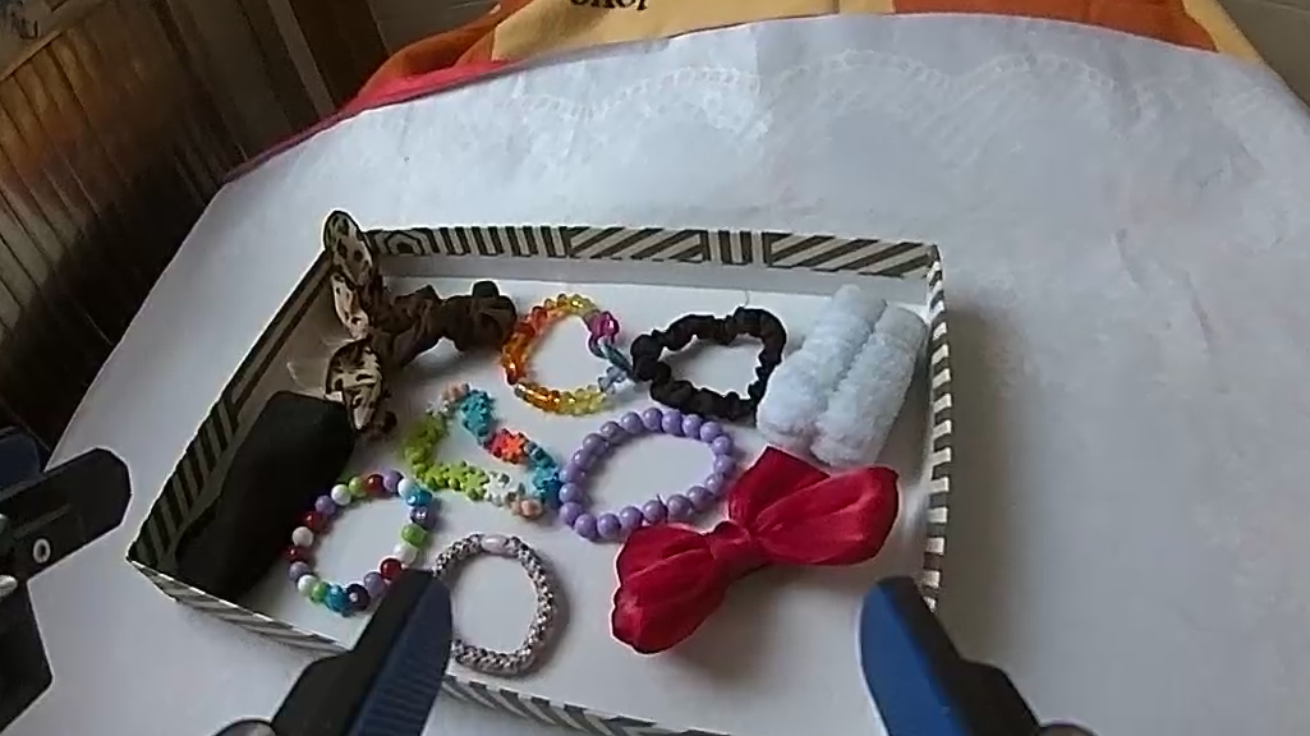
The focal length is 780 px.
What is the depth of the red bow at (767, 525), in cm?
27.3
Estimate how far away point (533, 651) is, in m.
0.272
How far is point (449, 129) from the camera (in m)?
0.466
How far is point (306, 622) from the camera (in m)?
0.299
